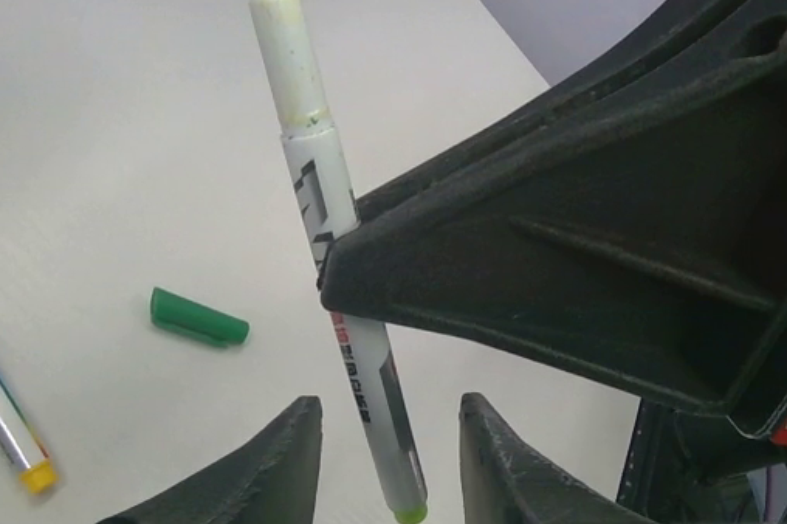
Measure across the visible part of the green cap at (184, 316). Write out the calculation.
Physical span ~ 4.1 cm
Opposite edges: (151, 304), (245, 340)
Span in the image = sqrt((245 - 151)**2 + (340 - 304)**2) = 101 px
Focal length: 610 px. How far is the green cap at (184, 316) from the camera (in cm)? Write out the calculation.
Depth = focal length * physical span / span in the image = 610 * 4.1 / 101 = 24.8 cm
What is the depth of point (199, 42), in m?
0.325
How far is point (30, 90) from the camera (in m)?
0.254
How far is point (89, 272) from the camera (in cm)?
23.8
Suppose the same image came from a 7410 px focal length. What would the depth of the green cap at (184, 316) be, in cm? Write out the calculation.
Depth = focal length * physical span / span in the image = 7410 * 4.1 / 101 = 300.8 cm
